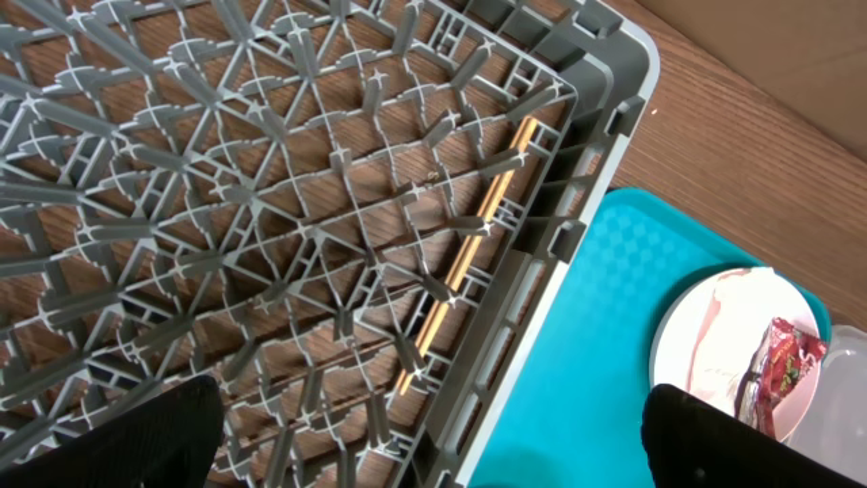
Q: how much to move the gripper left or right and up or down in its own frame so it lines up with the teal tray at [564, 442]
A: 122 millimetres to the right / 276 millimetres down
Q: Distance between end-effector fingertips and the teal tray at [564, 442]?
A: 372 millimetres
